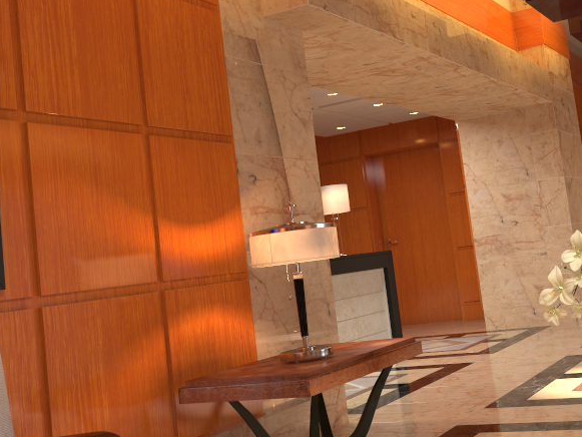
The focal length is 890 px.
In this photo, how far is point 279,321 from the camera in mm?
5546

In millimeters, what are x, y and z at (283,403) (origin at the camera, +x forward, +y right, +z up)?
(5467, -36, -1108)

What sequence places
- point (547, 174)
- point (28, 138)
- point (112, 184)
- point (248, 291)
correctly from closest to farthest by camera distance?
1. point (28, 138)
2. point (112, 184)
3. point (248, 291)
4. point (547, 174)

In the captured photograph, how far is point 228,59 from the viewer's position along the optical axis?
17.8ft

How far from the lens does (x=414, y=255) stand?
13731mm

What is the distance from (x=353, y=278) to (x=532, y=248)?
2669 millimetres

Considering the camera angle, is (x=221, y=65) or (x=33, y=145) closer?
(x=33, y=145)

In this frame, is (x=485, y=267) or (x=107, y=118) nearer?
(x=107, y=118)

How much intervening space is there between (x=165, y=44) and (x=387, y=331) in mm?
6274

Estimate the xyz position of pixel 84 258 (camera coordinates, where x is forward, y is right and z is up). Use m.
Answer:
(4.15, -0.93, -0.17)

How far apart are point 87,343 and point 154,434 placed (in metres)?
0.62

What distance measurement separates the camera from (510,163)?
36.7ft

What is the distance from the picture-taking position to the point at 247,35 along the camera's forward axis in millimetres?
5647

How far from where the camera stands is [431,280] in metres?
13.6

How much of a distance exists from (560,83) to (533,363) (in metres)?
5.04

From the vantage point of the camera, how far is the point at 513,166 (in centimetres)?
1118

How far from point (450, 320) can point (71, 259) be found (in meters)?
10.0

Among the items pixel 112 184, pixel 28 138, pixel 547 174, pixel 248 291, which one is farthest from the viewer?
pixel 547 174

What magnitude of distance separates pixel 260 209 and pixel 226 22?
1174 millimetres

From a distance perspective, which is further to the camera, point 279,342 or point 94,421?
point 279,342

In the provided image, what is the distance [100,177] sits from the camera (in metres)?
4.30

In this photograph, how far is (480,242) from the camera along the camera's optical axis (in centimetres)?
1143

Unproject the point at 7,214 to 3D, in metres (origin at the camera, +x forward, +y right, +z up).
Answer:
(3.80, -1.17, 0.02)
